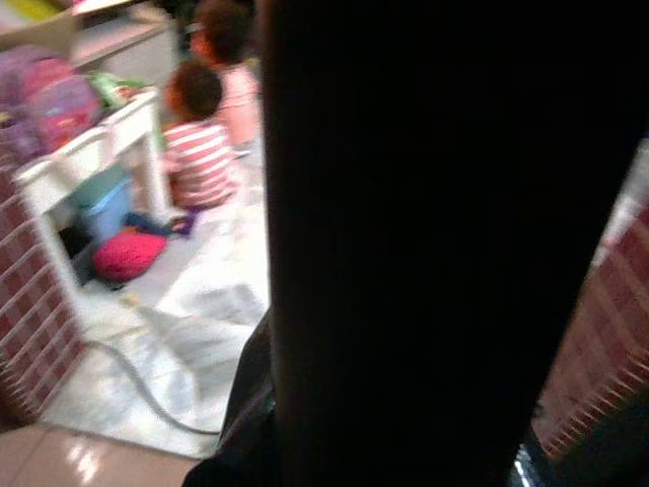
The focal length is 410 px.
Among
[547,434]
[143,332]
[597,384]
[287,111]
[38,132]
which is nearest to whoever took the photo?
[287,111]

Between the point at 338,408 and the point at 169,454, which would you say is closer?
the point at 338,408

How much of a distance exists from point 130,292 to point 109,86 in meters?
0.492

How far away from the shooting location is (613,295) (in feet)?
1.633

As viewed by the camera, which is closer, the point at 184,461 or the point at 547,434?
the point at 547,434

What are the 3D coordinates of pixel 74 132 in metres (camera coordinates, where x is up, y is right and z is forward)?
(0.203, -0.471, 0.769)

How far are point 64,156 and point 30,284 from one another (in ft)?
0.770

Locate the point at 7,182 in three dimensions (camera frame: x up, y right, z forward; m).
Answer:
(0.084, -0.459, 0.591)

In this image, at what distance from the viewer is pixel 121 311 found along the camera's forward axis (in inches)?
38.85

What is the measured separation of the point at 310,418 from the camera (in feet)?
0.211

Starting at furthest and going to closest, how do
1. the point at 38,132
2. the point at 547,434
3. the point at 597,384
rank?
1. the point at 38,132
2. the point at 547,434
3. the point at 597,384

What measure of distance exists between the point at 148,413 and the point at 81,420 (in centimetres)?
12.2

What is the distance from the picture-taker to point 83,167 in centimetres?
79.5

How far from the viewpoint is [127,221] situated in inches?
42.00

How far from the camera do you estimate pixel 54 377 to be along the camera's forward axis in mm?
791

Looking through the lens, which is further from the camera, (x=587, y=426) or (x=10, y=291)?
(x=10, y=291)

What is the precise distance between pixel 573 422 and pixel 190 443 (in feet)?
2.153

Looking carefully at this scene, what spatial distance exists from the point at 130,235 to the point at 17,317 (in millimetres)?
416

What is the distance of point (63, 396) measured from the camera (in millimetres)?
820

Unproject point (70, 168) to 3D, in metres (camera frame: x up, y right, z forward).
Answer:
(0.132, -0.473, 0.759)

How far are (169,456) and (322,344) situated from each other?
0.857 meters

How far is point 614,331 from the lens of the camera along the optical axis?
0.486 metres

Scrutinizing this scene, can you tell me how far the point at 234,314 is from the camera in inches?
40.12
